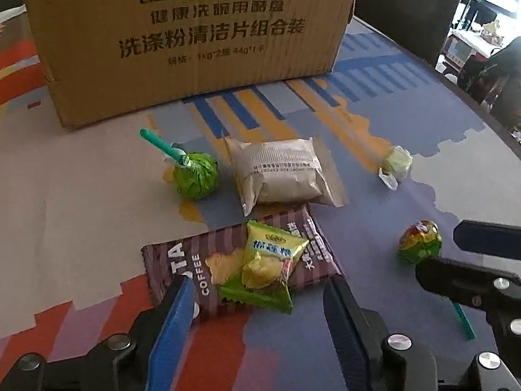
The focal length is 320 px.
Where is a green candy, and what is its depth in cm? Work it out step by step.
Location: (198, 177)
Opposite edges: (196, 152), (196, 199)
Span in pixels = 199 - 152 = 47 px
Real span ≈ 2.5 cm
Distance from the camera = focal length * real span / span in pixels = 320 * 2.5 / 47 = 17.0 cm
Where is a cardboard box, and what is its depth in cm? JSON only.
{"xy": [154, 0], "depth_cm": 15.3}
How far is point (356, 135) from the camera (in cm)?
22.8
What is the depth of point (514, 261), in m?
0.174
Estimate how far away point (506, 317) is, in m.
0.085
